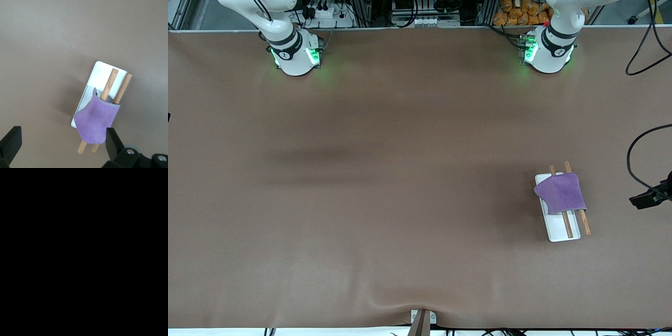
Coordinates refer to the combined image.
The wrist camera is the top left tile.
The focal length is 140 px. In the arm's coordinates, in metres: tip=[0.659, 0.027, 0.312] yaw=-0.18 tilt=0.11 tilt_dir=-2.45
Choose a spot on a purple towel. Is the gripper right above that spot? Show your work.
Purple towel: pixel (96, 120)
Where the gripper would land: (76, 83)
Offset right in the picture ≈ 0.054 m
Offset up in the picture ≈ -0.066 m
Picture right, in the arm's axes = (cos(yaw), sin(yaw)) = (cos(-0.18), sin(-0.18)) = (0.984, -0.179)
Picture up, in the arm's axes = (-sin(yaw), cos(yaw)) = (0.179, 0.984)
Move = offset right × picture right + offset up × picture up = 0.054 × (0.984, -0.179) + (-0.066) × (0.179, 0.984) = (0.041, -0.075) m
Goal = tip + move = (0.659, 0.027) + (0.041, -0.075) = (0.700, -0.048) m
Distance to move = √(0.041² + (-0.075)²) = 0.085 m
Lined up (within 0.02 m)? 0.085 ≥ 0.02, so no
